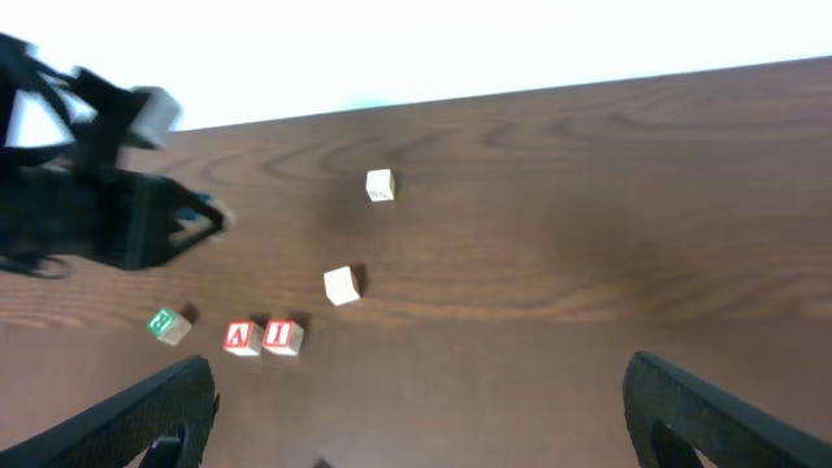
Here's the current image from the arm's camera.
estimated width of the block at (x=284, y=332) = 39 millimetres
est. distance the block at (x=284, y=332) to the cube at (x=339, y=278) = 83 millimetres
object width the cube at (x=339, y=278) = 37 millimetres
